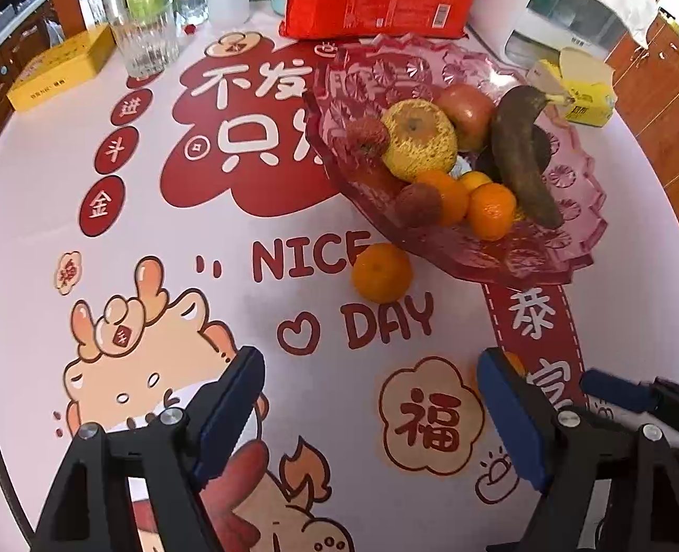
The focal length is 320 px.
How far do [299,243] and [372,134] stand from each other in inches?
3.81

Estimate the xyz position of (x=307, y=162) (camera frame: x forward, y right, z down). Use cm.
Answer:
(26.9, -2.9, -9.8)

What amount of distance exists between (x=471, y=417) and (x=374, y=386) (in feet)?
0.261

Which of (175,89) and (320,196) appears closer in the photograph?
(320,196)

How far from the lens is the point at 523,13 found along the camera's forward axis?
0.283 meters

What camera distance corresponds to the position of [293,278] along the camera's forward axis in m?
0.232

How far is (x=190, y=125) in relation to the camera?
272 mm

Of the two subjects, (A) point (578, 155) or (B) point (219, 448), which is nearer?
(B) point (219, 448)

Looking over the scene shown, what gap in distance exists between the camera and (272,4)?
1.170ft

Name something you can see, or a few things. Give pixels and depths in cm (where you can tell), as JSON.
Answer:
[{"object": "yellow tissue pack", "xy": [587, 92], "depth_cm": 31.7}, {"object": "yellow box", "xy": [62, 69]}, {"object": "red apple", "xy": [469, 111], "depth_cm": 24.3}, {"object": "blackened banana", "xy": [521, 158], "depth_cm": 20.5}, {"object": "white appliance", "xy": [553, 0]}, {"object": "counter", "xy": [28, 205]}]

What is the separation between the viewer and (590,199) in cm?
22.0

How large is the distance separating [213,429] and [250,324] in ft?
0.475

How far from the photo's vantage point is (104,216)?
23.0 cm

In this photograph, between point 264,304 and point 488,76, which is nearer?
point 264,304

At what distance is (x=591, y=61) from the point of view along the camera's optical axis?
30.1 cm

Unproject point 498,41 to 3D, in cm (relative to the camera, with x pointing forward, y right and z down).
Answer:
(35.6, 23.6, -36.2)

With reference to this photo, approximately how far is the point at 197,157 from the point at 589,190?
1.185 ft

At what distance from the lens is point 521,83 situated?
0.264 metres
